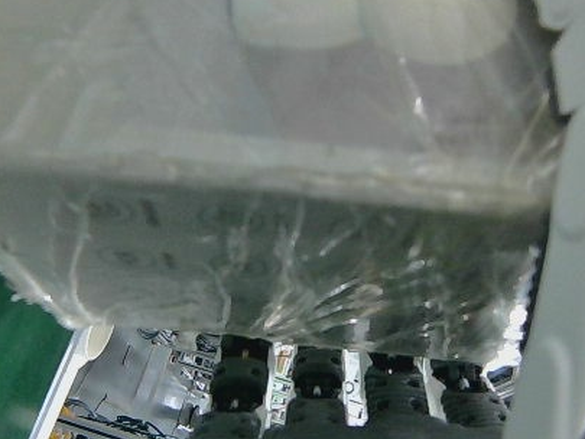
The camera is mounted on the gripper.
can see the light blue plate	no
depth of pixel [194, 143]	3.2 inches
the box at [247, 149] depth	3.2 inches
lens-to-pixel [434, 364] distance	7.2 inches
